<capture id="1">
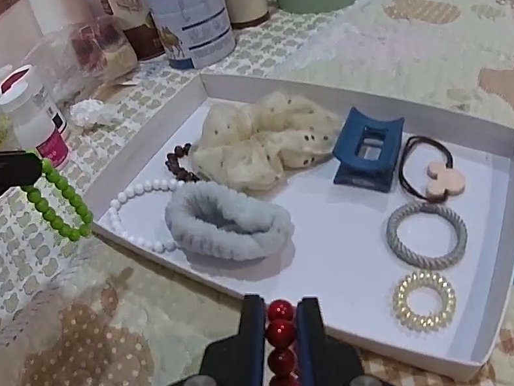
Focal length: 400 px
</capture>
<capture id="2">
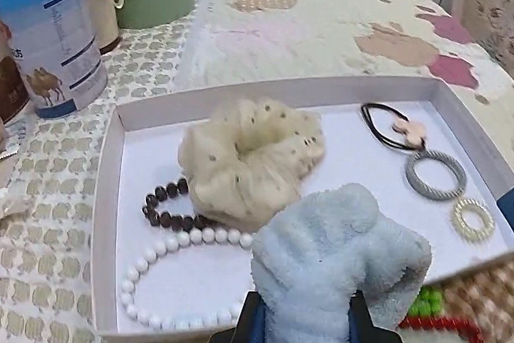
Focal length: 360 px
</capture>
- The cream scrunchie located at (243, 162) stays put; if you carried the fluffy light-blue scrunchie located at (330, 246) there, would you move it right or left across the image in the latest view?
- left
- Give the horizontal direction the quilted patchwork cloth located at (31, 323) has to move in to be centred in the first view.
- right
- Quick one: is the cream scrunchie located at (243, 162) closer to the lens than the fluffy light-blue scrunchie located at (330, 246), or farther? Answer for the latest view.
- farther
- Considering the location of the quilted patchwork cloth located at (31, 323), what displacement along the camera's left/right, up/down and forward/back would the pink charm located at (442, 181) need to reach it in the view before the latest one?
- 0.34 m to the left, 0.12 m down and 0.01 m back
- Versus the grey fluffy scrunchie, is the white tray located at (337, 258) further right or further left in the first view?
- right
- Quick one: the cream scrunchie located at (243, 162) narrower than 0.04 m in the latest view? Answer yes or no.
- no
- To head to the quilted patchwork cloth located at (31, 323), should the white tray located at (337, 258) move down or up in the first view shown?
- down
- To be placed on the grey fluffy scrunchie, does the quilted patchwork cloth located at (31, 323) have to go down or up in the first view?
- up
